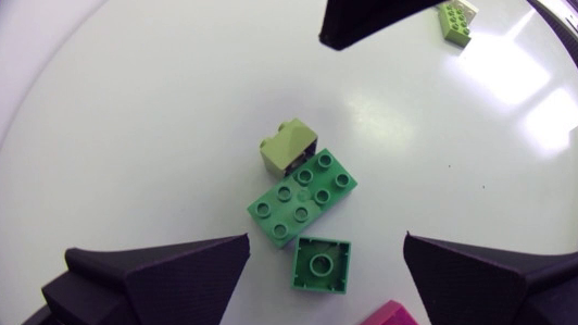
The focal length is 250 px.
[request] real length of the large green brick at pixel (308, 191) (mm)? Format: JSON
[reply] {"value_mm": 62}
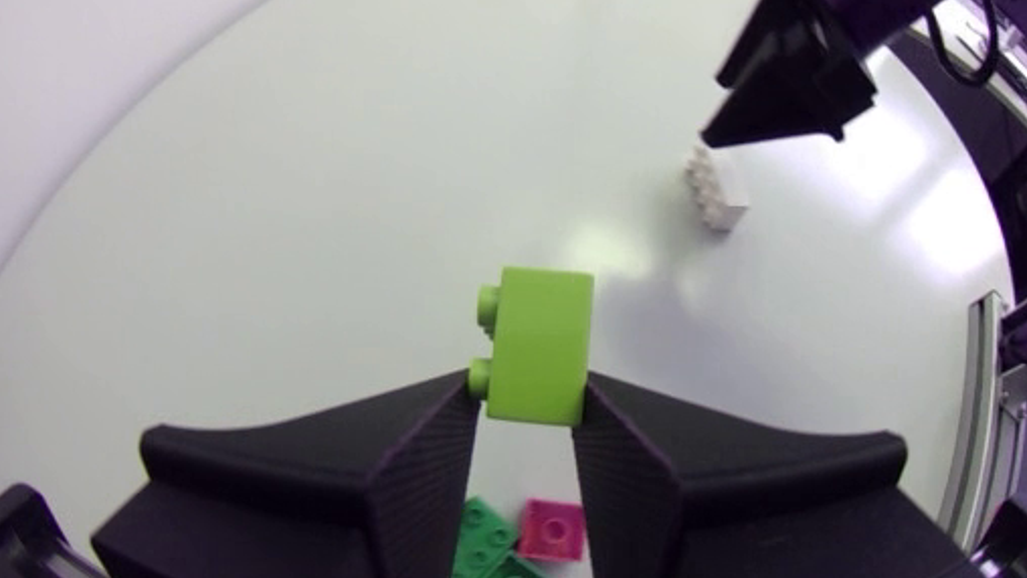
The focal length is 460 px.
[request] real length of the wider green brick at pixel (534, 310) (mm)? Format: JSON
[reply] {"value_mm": 34}
